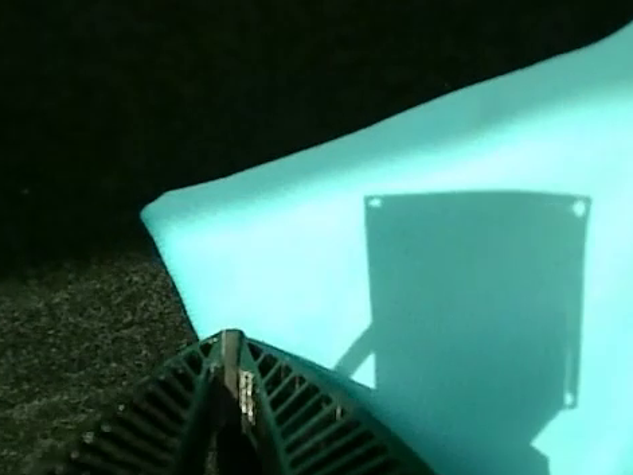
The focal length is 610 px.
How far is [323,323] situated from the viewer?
0.427ft

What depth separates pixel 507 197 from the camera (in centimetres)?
12.4

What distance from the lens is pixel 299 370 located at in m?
0.111

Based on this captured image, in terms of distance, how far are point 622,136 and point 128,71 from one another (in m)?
0.096

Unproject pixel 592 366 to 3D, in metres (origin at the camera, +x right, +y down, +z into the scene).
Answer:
(0.060, 0.028, 0.135)

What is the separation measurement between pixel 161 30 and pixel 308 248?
0.166 ft

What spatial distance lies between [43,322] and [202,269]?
38 millimetres

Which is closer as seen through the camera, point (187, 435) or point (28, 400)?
point (187, 435)

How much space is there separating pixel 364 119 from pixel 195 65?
0.034 m

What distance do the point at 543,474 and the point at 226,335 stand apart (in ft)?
0.261

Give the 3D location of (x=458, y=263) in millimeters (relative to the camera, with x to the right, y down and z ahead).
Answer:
(29, 5, 128)

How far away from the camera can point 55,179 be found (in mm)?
122

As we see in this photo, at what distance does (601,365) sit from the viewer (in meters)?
0.135

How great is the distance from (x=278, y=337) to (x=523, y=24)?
0.078 meters

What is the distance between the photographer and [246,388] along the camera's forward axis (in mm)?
116

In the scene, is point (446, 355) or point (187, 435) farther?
point (446, 355)

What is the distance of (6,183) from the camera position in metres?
0.122

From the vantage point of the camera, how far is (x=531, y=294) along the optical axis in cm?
13.0

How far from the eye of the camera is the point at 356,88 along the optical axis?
0.120 metres

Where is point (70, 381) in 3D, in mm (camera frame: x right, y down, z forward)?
(-56, 33, 136)
